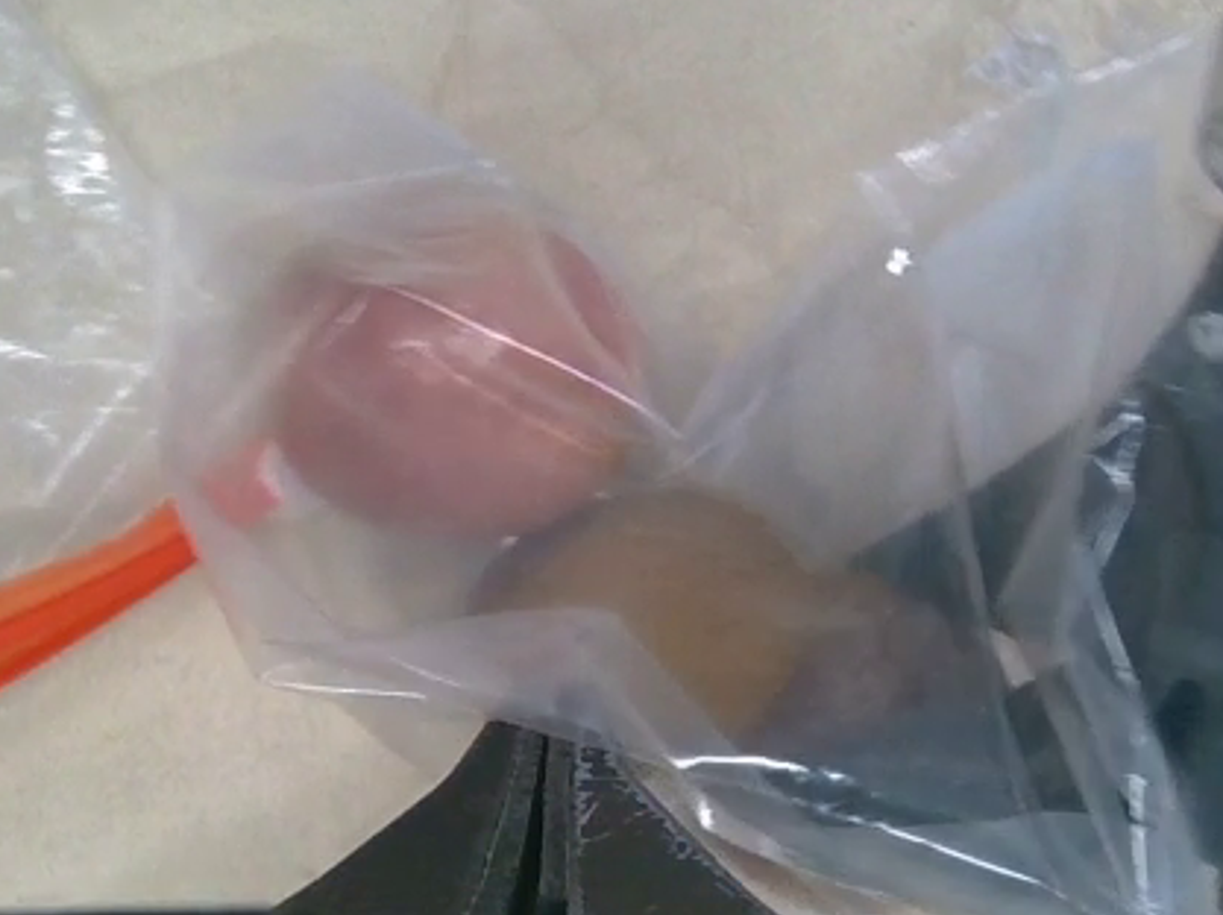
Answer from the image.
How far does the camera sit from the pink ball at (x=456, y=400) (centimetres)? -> 22.1 cm, roughly.
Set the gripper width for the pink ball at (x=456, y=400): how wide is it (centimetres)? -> Roughly 7.2 cm.
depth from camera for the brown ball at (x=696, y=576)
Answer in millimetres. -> The depth is 241 mm.
